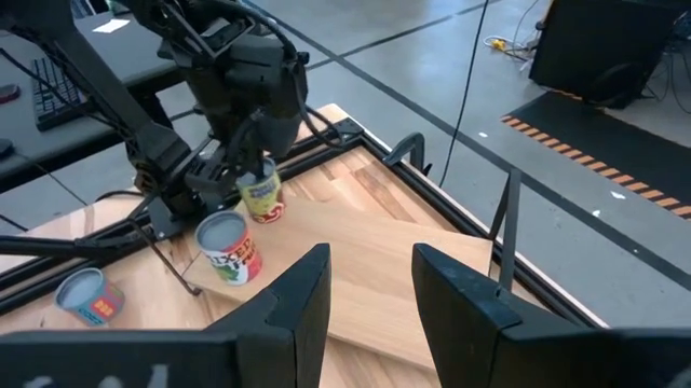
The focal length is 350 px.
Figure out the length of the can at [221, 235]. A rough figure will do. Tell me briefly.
In the real world, the longest dimension of the can at [221, 235] is about 10 centimeters.
